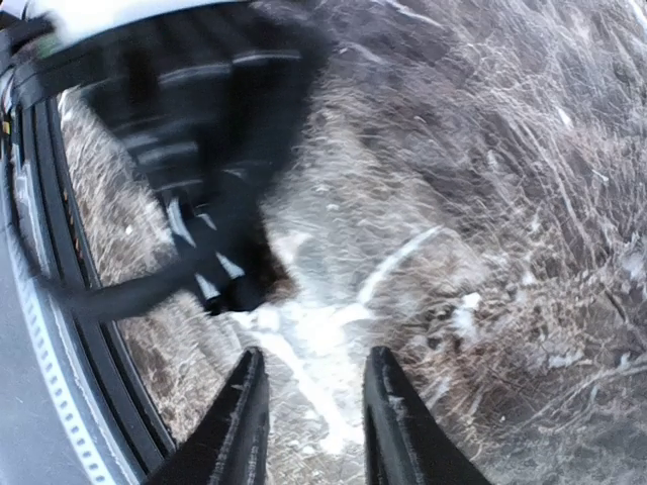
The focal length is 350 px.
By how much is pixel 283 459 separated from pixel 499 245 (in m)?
0.14

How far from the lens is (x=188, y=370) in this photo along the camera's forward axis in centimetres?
16.7

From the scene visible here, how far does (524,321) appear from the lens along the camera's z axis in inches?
4.57

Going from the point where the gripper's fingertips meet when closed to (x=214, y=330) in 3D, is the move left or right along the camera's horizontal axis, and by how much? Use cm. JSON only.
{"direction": "left", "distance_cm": 5.0}

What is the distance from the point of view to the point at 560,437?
10.5 cm

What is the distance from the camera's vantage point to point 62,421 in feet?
0.68

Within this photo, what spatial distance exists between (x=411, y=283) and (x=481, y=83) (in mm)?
91

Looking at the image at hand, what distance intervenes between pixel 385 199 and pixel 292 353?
3.04 inches

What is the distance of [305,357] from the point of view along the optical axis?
14.5cm

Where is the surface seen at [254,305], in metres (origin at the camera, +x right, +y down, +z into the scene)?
(-0.024, 0.025, 0.138)

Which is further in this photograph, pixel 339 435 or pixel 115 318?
pixel 115 318

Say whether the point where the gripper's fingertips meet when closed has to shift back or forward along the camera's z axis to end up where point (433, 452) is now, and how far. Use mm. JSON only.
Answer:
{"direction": "back", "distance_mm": 37}

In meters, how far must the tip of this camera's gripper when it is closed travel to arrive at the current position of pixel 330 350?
0.06

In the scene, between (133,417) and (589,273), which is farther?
(133,417)

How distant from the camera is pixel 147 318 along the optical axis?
179mm

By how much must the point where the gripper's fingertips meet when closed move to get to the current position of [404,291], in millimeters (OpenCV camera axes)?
(35, -11, 53)

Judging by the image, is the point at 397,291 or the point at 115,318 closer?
the point at 397,291

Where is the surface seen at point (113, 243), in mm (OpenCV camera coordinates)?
(-125, 0, 192)

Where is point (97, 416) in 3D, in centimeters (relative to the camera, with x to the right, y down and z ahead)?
(-15.1, 12.1, 19.0)

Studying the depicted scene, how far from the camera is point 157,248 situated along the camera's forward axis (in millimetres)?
178

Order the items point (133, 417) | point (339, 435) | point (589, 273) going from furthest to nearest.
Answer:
1. point (133, 417)
2. point (339, 435)
3. point (589, 273)

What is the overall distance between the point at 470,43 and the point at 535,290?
0.11 metres

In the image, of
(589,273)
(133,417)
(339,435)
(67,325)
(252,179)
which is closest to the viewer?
(589,273)

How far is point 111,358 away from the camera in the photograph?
0.19 metres

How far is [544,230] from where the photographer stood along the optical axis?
0.12 m

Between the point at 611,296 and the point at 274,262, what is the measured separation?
0.482ft

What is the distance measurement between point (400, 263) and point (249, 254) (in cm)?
6.7
